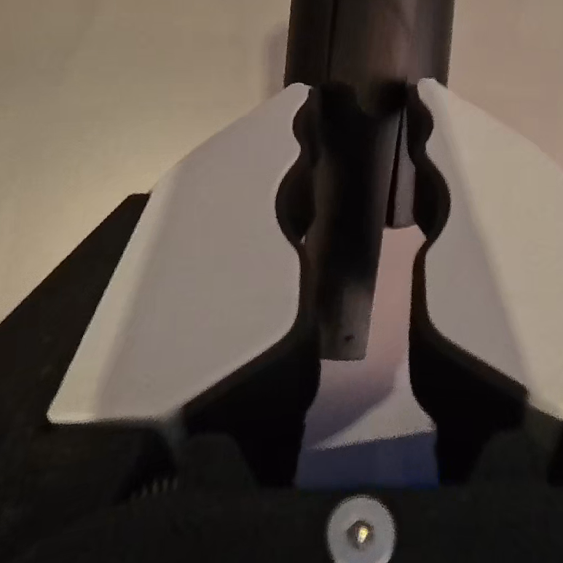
How far into the scene is the point at 195,501, counting from the camera? Answer: 2.4 inches
Tell me if the point at 392,83 is farther away than the point at 351,370. Answer yes or no. Answer: No
From where this photo was taken, how far away is the point at 388,95? Answer: 5.3 inches
Tell me the distance from the viewpoint to the point at 78,366. Answer: 3.1 inches
How far apart are the point at 558,41 and the point at 392,83 in real space, point to point? Answer: 8.0 inches
